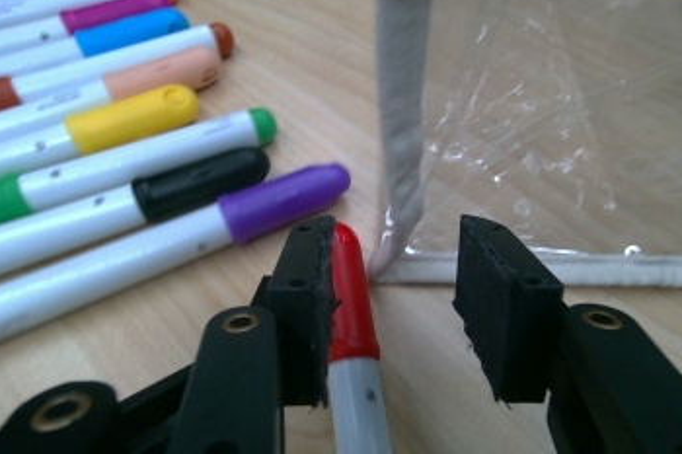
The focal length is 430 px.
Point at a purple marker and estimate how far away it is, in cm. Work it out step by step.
Pixel: (10, 306)
Endpoints: (136, 233), (153, 275)
Size in pixels = √((153 - 136)² + (275 - 233)²) = 45 px
Actual size ≈ 1.4 cm
Distance from the camera = focal length · actual size / size in pixels = 430 · 1.4 / 45 = 13.4 cm
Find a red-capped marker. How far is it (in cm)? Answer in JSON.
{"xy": [355, 390], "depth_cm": 11.4}
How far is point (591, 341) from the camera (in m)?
0.062
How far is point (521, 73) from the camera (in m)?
0.209
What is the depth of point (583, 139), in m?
0.189
